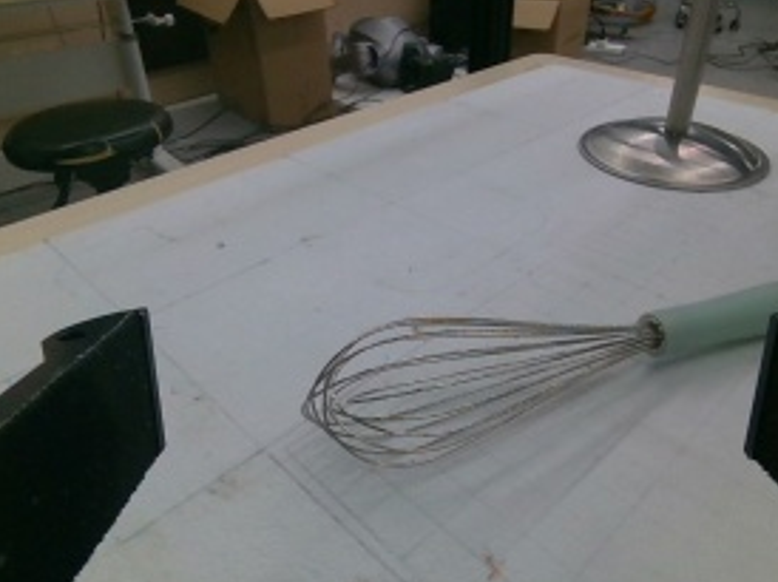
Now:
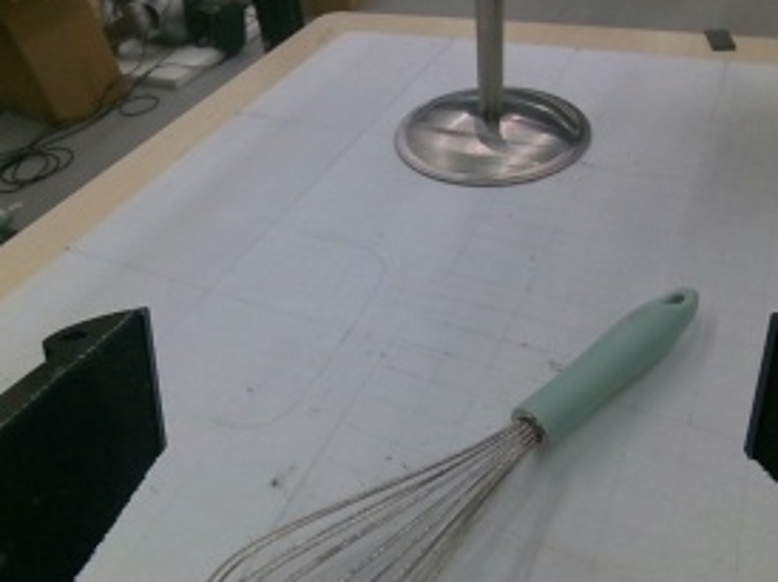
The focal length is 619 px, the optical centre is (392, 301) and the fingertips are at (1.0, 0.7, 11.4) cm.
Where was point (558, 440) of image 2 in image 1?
[674, 359]
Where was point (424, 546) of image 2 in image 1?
[531, 381]
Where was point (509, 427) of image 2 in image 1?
[634, 327]
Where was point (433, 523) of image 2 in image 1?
[544, 368]
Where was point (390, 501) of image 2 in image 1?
[515, 333]
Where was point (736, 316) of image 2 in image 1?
out of view
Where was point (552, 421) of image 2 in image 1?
[675, 330]
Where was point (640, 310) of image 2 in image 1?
out of view
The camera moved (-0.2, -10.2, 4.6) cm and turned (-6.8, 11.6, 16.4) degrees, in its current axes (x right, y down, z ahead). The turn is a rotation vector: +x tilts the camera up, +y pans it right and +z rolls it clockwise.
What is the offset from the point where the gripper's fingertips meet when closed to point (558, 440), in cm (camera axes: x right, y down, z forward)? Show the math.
Match in image 1: (674, 359)
Lens distortion: small
Without the rotation = (674, 359) rotated by (6.8, -11.6, -16.4) degrees = (530, 225)
Shift in y = 225 − 440 = -215 px
Pixels from centre = 225 − 301 = -76 px
Depth = (focal length × move down − pixels from centre × move ahead) ÷ shift = (619 × (-10.2) − (-76) × 4.6) ÷ (-215) = (-6313.8 − (-349.6)) ÷ (-215) = -5964.2 ÷ (-215) = 27.7 cm
Right of the camera = (x − centre x) × depth ÷ focal length = (558 − 392) × 27.7 ÷ 619 = 7.4 cm
Down from the camera = (y − centre y) × depth ÷ focal length = (440 − 301) × 27.7 ÷ 619 = 6.2 cm
From the fingertips = (right, down, depth) − fingertips = (7.4, 6.2, 27.7) − (1.0, 0.7, 11.4) = (6.4, 5.5, 16.3) cm
Is that point where the fingertips would close? no
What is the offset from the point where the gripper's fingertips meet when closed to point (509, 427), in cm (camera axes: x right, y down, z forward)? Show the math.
Match in image 1: (634, 327)
Lens distortion: small
Without the rotation = (634, 327) rotated by (6.8, -11.6, -16.4) degrees = (489, 206)
Shift in y = 206 − 427 = -221 px
Pixels from centre = 206 − 301 = -95 px
Depth = (focal length × move down − pixels from centre × move ahead) ÷ shift = (619 × (-10.2) − (-95) × 4.6) ÷ (-221) = (-6313.8 − (-437)) ÷ (-221) = -5876.8 ÷ (-221) = 26.6 cm
Right of the camera = (x − centre x) × depth ÷ focal length = (509 − 392) × 26.6 ÷ 619 = 5.0 cm
Down from the camera = (y − centre y) × depth ÷ focal length = (427 − 301) × 26.6 ÷ 619 = 5.4 cm
From the fingertips = (right, down, depth) − fingertips = (5.0, 5.4, 26.6) − (1.0, 0.7, 11.4) = (4.0, 4.7, 15.2) cm
Is that point where the fingertips would close? no
